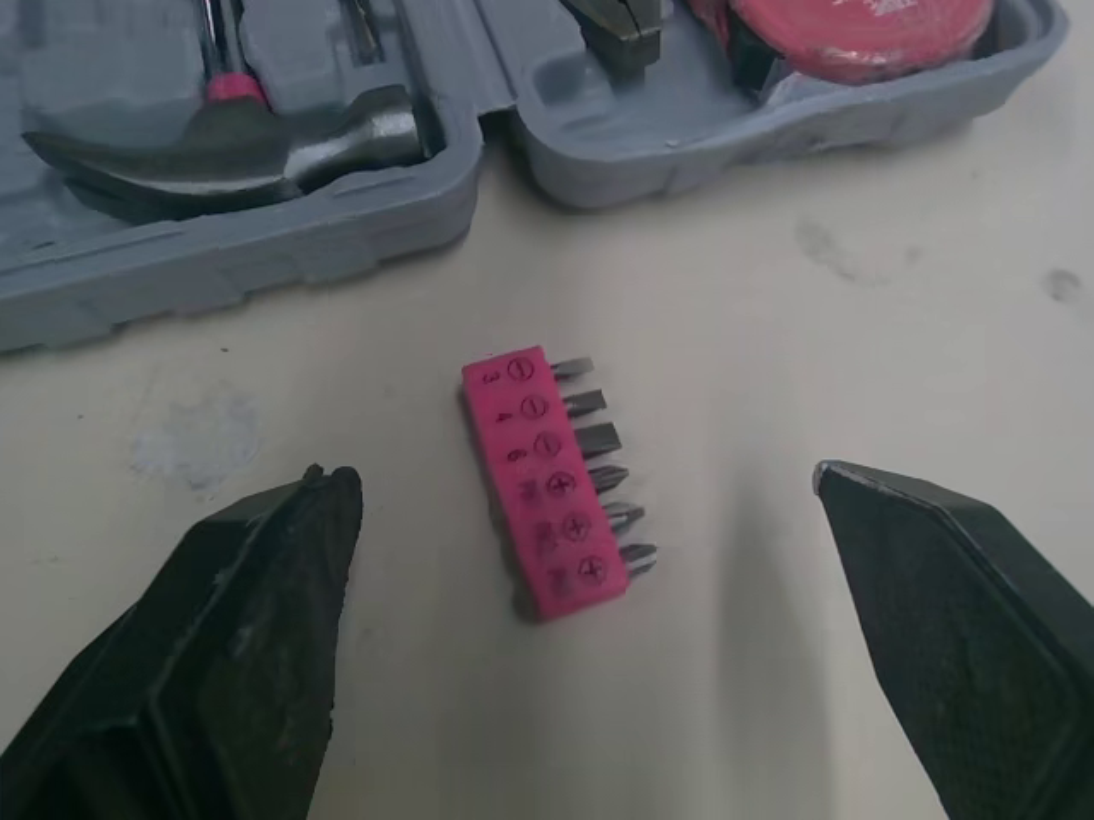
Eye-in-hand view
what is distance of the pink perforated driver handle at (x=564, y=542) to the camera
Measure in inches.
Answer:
around 4.2 in
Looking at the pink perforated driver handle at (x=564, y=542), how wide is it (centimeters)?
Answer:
around 1.5 cm
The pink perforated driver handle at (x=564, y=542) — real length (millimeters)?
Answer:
around 45 mm
